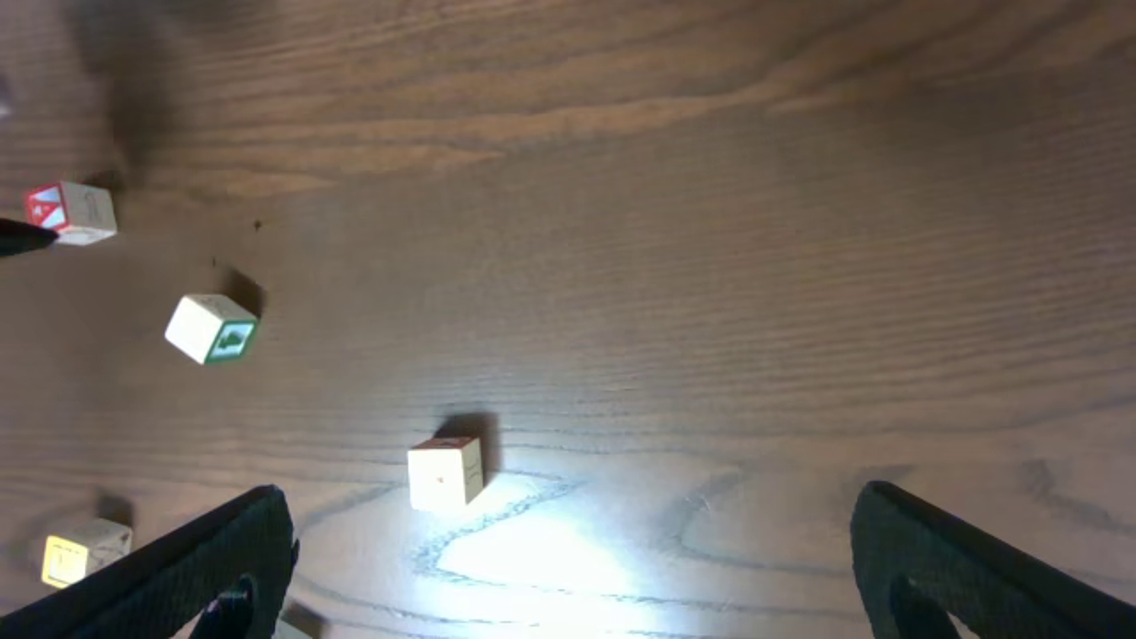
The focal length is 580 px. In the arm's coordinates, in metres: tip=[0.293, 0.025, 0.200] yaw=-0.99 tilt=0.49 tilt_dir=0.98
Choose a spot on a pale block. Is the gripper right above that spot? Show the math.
Pale block: at (80, 551)
Going straight down, the gripper lands at: (647, 390)
Error right in the image ≈ -0.336 m
Error up in the image ≈ -0.104 m
Image right, in the arm's axes = (cos(yaw), sin(yaw)) = (cos(-0.99), sin(-0.99)) = (0.549, -0.836)
Image up, in the arm's axes = (-sin(yaw), cos(yaw)) = (0.836, 0.549)
Move = error right * image right + error up * image up = -0.336 * (0.549, -0.836) + (-0.104) * (0.836, 0.549) = (-0.271, 0.224) m
Target = tip + move = (0.293, 0.025) + (-0.271, 0.224) = (0.022, 0.249) m
Distance to move = sqrt((-0.271)^2 + 0.224^2) = 0.352 m
Lined up (within 0.02 m)? 0.352 >= 0.02, so no
